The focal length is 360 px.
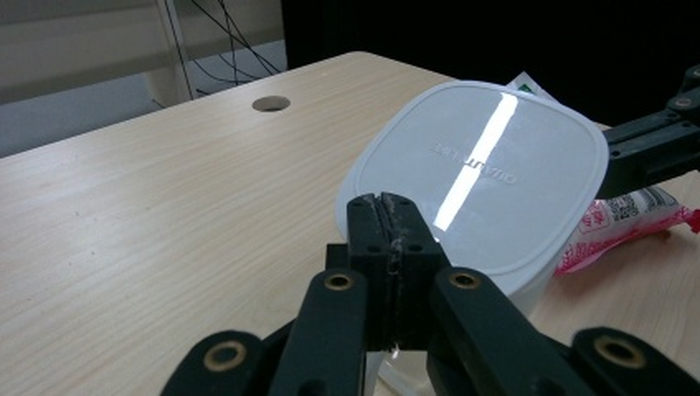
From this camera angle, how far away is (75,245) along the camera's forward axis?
27.1 cm

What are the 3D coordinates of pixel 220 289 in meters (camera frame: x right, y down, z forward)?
(-0.088, 0.062, 0.242)

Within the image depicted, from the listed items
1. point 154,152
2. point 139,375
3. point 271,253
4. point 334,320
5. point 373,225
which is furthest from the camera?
point 154,152

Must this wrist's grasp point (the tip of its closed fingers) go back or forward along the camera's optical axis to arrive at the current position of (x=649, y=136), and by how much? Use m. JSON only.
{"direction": "forward", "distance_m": 0.048}

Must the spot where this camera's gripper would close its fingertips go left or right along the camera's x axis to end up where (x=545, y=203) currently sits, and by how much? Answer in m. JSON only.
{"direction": "right", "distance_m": 0.055}

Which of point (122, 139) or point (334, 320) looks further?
point (122, 139)

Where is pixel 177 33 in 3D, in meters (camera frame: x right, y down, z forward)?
(-0.693, -0.662, 1.429)

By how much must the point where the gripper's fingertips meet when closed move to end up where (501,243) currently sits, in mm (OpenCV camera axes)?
(38, 7, 0)

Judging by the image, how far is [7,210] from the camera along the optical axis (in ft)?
0.988

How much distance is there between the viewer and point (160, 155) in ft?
1.233

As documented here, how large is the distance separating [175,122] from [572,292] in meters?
0.442

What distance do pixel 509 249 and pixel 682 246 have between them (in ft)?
0.901

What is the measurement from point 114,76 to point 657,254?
168.5cm

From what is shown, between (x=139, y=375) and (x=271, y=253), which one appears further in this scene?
(x=271, y=253)

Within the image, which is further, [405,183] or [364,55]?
[364,55]

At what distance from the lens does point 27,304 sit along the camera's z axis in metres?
0.228

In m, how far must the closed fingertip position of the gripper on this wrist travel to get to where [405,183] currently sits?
0.041

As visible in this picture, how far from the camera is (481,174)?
0.140 m

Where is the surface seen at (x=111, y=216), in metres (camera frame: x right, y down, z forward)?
(-0.200, 0.015, 0.298)

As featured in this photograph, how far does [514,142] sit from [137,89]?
194.0cm

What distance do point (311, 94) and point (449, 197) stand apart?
0.418m

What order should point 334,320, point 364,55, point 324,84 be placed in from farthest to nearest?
point 364,55 > point 324,84 > point 334,320

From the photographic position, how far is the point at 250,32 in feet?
5.322

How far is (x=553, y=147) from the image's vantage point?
0.135m

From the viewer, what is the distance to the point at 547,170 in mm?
129

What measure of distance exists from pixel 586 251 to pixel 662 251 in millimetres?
90

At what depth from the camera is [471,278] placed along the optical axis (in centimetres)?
7.4
